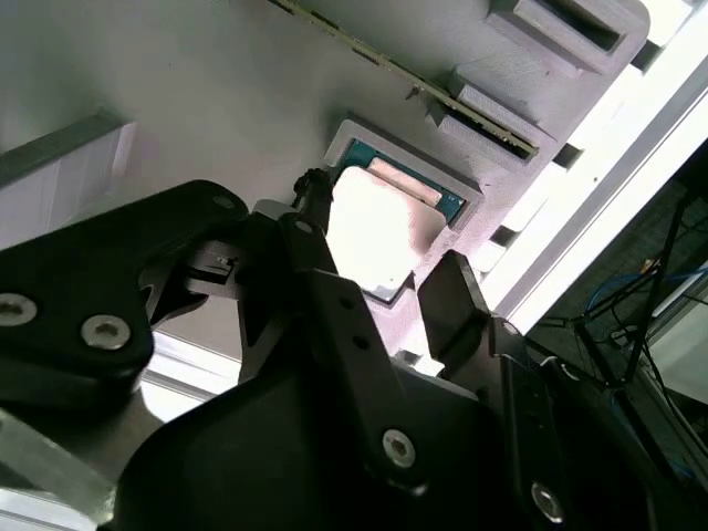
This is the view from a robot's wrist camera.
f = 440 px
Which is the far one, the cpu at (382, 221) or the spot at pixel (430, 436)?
It's the cpu at (382, 221).
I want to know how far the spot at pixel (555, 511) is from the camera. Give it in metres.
Its depth is about 0.066 m.
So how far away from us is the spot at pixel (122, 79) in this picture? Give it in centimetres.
15.4 cm.
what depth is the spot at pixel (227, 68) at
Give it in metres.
I'd estimate 0.150 m.
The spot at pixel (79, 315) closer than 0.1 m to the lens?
yes
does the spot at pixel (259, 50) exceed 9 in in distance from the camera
no
